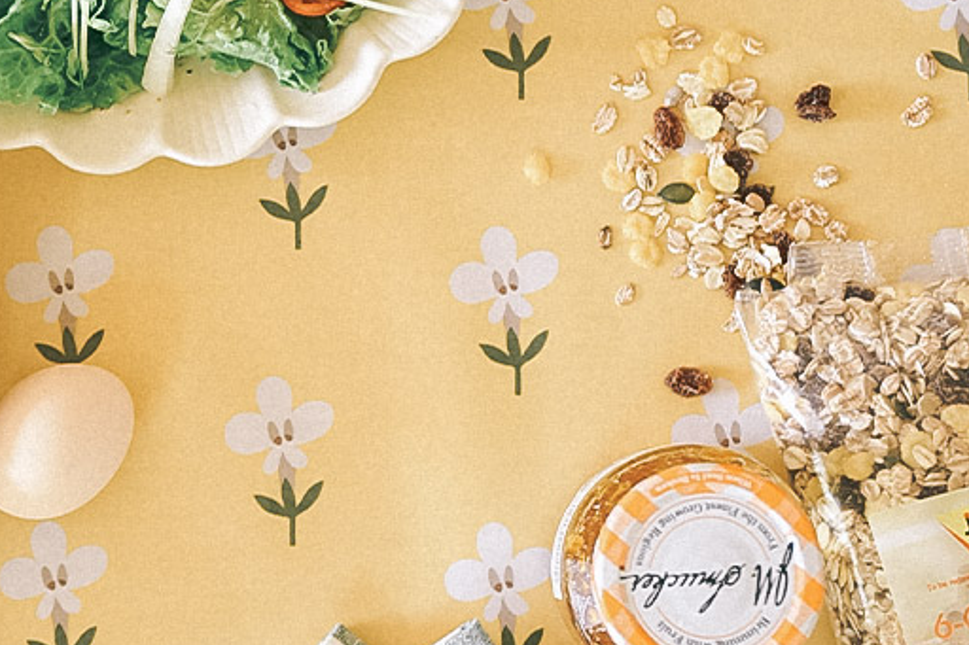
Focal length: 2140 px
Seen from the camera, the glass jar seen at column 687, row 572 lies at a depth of 26.3 inches.
